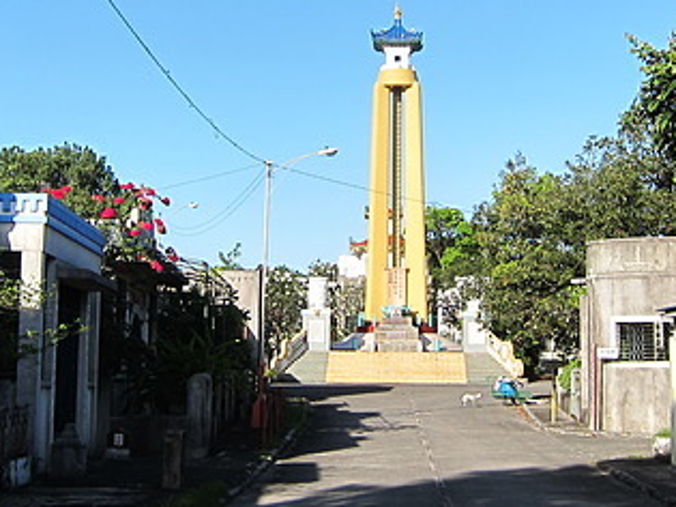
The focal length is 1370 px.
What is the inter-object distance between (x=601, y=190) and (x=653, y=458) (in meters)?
20.7

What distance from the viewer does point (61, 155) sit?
67.4 meters

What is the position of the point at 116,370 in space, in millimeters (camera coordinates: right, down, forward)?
(-4414, 2321, 27612)

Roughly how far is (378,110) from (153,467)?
5705 cm

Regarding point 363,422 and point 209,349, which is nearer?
point 209,349

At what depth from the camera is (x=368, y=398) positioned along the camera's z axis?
164 feet

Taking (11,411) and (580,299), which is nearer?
(11,411)

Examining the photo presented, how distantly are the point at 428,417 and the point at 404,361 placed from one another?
25917mm

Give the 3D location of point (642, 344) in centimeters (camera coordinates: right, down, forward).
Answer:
(796, 237, 3596)

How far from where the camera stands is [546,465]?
25.4 m

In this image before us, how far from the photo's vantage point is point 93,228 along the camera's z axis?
24.4 m

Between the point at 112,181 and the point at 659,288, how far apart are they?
36.9m

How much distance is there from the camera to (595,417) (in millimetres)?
36100

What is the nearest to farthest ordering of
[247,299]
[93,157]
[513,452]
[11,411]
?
[11,411] → [513,452] → [247,299] → [93,157]

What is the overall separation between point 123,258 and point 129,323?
3.77 meters

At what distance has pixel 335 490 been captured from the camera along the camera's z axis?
20.2m

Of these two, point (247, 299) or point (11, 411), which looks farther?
point (247, 299)

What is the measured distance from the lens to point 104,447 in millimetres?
25982

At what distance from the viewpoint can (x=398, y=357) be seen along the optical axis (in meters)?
65.8

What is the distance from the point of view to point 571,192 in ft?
153

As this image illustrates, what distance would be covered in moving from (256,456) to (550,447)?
24.2ft

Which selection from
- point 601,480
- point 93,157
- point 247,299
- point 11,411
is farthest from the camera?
point 93,157

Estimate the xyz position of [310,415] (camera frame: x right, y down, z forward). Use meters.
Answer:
(-0.80, 4.63, 39.75)
